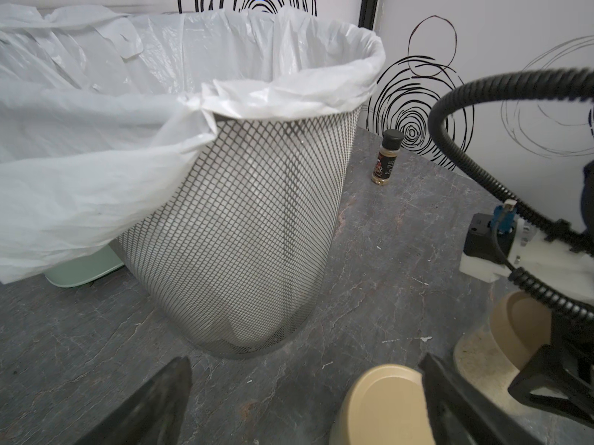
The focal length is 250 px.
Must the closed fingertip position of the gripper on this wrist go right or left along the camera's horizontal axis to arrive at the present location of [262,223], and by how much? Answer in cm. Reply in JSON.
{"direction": "left", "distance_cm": 2.4}

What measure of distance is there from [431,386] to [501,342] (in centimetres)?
21.1

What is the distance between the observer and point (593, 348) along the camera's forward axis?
159mm

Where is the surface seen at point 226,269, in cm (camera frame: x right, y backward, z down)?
(-5.0, -17.7, 3.2)

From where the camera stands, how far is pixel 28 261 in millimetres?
109

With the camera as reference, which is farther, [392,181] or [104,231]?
[392,181]

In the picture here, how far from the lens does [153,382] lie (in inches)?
3.01

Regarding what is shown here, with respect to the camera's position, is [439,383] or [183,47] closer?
[439,383]

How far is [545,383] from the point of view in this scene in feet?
0.568

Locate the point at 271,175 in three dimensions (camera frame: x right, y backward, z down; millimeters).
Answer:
(-14, -134, -23)

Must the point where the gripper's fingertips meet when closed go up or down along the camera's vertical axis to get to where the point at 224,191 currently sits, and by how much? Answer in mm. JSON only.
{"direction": "up", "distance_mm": 67}

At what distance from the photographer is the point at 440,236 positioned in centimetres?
44.9

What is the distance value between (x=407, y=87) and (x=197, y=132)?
74.1cm

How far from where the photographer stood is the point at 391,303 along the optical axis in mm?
354

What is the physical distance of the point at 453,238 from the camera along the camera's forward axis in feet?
1.463

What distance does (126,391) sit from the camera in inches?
10.82

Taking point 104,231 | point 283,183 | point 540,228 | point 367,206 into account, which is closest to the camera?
point 104,231

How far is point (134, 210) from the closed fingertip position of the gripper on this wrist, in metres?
0.090

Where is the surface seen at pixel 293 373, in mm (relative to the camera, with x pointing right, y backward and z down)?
(-4, -290, 166)

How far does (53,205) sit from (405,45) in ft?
2.540

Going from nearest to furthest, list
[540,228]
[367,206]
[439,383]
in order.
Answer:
[439,383] < [540,228] < [367,206]

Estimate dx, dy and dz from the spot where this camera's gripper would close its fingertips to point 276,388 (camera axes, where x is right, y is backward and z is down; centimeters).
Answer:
(-2.6, -18.5, 12.4)

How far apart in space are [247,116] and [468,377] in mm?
350

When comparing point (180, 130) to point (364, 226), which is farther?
point (364, 226)

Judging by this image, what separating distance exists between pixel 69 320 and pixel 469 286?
566mm

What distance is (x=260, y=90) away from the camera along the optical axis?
95 mm

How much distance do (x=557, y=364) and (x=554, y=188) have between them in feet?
1.736
